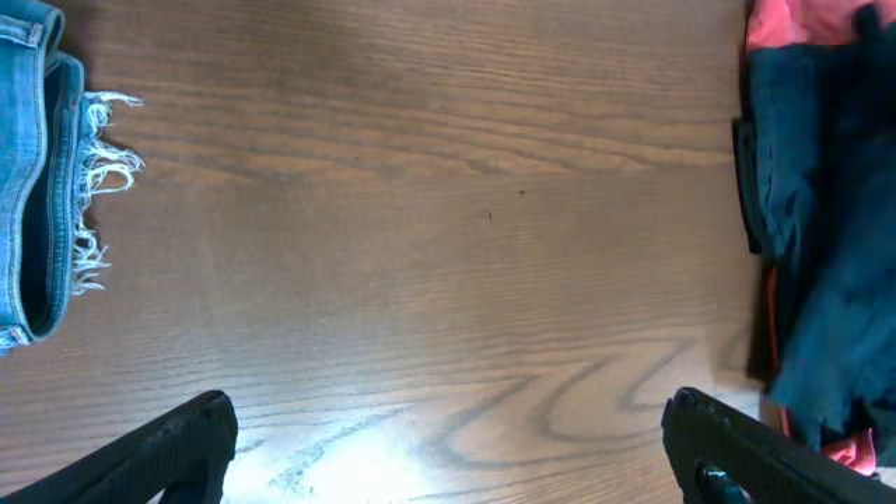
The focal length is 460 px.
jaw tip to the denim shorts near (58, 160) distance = 29 centimetres.
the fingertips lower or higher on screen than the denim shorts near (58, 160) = Lower.
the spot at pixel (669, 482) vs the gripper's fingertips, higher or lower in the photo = Lower.
